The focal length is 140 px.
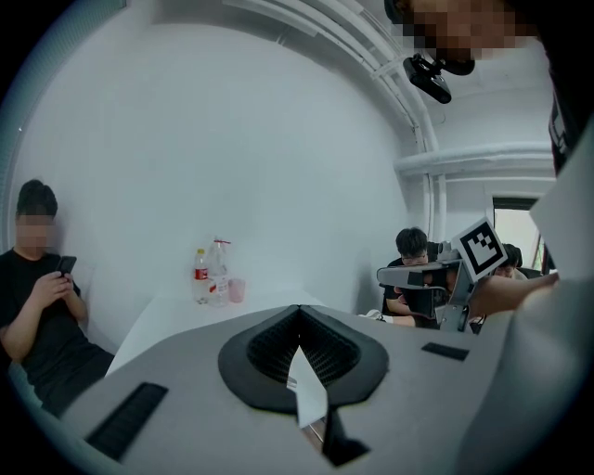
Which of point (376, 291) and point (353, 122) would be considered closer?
point (353, 122)

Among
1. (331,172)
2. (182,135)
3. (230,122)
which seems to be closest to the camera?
(182,135)

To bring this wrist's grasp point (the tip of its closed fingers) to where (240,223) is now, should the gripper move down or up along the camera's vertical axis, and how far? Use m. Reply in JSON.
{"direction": "up", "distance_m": 0.118}

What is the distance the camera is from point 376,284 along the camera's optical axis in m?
1.305

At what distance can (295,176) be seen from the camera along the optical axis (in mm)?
739

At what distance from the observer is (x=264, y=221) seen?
0.678 metres

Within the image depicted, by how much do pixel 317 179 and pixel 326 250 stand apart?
449 mm

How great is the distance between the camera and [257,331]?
0.066m

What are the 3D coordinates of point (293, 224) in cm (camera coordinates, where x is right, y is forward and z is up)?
(-2.4, 76.1, 6.6)

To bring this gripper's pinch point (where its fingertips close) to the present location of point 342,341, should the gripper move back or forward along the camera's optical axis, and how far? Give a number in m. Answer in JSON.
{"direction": "back", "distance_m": 0.050}

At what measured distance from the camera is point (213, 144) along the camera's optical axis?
51.0cm

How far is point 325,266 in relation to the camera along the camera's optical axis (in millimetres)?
907

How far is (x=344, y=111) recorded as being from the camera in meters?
0.910

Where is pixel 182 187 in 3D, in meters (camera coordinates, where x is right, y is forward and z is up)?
(-0.487, 0.474, 0.207)

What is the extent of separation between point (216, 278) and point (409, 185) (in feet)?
7.862

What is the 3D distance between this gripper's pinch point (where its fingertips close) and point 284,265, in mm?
659

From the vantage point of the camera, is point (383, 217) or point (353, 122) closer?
point (353, 122)

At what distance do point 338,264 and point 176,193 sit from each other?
1.015 meters

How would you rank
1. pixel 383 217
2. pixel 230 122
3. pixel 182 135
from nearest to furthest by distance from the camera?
1. pixel 182 135
2. pixel 230 122
3. pixel 383 217

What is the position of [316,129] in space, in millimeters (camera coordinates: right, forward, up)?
(117, 782, 706)

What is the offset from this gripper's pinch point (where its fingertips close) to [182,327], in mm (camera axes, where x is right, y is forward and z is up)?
(-400, 236, -253)

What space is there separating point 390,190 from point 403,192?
43.1 centimetres

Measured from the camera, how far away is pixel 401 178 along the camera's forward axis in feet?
4.909

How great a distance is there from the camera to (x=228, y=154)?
55.4 cm

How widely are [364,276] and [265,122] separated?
1.341 m

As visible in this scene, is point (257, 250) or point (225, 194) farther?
point (257, 250)

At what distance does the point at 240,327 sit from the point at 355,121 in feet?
4.928
